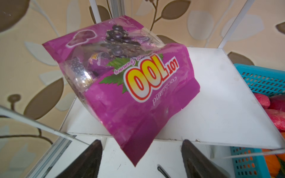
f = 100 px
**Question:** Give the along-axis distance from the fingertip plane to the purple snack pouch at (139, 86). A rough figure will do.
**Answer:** 0.02 m

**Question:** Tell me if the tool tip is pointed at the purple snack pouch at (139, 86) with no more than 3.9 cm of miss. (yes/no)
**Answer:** no

